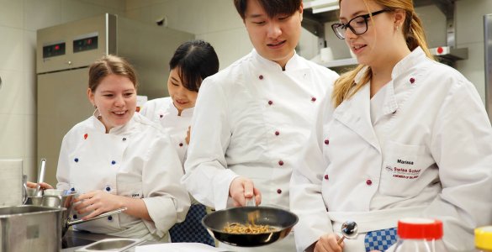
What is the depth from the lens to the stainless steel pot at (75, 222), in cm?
137.2
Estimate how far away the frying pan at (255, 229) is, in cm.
101.3
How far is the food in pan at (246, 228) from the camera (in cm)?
99.9
